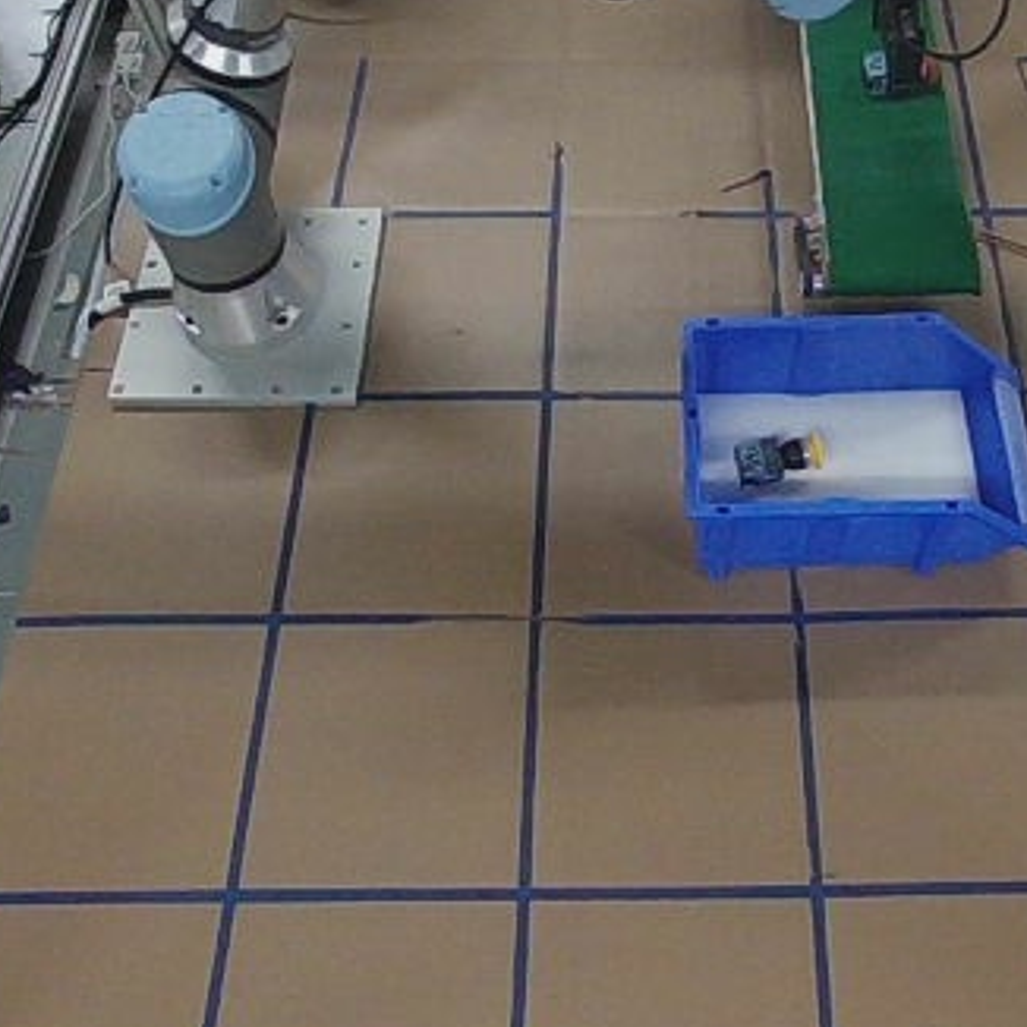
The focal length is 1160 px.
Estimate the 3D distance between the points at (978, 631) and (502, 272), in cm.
61.6
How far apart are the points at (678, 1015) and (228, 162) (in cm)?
80.8
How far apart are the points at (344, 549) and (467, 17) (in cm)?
73.2
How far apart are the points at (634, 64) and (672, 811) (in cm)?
88.7
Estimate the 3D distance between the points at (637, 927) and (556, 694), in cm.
20.6
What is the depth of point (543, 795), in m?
0.98
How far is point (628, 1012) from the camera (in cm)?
90.3
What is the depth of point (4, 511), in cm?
201.3
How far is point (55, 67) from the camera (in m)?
2.33
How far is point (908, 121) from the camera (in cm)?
127.0
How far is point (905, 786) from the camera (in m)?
0.98
